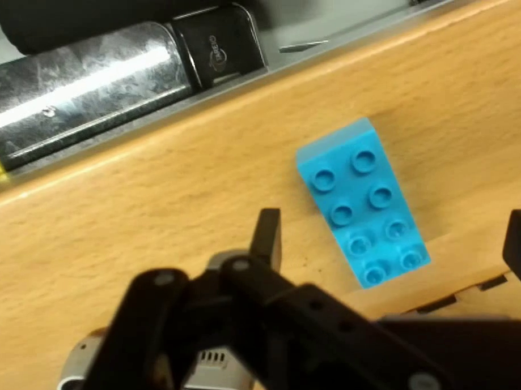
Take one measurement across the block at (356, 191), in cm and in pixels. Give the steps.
Physical span ≈ 7.1 cm
Edge pixels: (329, 134), (397, 277)
Span in the image = √((397 - 329)² + (277 - 134)²) = 158 px
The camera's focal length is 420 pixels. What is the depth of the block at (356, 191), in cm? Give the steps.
Depth = focal length · physical span / span in the image = 420 · 7.1 / 158 = 18.9 cm
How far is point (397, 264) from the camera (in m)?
0.190
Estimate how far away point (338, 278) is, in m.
0.226
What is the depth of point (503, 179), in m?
0.207
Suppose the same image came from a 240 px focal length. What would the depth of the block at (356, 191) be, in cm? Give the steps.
Depth = focal length · physical span / span in the image = 240 · 7.1 / 158 = 10.8 cm
